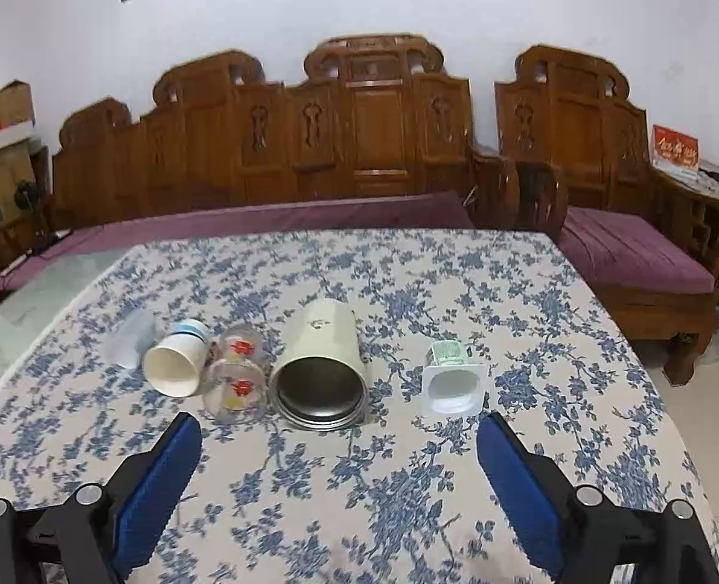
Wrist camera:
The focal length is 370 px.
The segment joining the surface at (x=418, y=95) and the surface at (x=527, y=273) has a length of 95.8 cm.
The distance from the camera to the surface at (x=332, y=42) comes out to 119.9 cm.
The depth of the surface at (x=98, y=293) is 63.0 cm.
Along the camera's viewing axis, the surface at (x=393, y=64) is 121.0 cm out.
